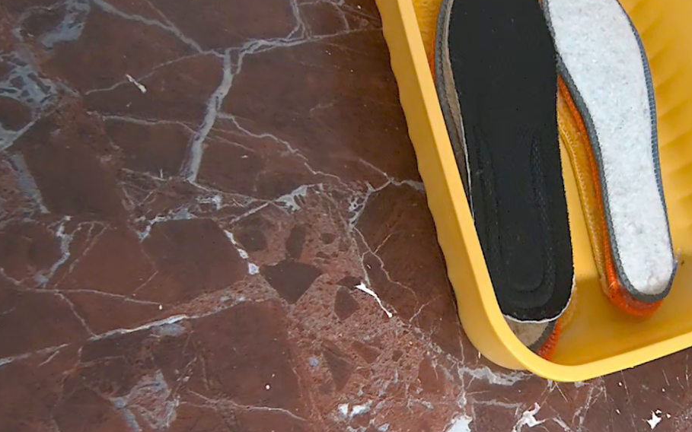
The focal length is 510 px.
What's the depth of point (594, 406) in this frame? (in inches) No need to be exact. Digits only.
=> 12
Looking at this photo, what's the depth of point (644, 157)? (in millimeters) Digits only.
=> 351
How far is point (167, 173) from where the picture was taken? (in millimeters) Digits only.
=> 312
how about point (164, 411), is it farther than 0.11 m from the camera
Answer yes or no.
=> yes
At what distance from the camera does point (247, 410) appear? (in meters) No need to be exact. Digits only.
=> 0.28
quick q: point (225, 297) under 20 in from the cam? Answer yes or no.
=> yes
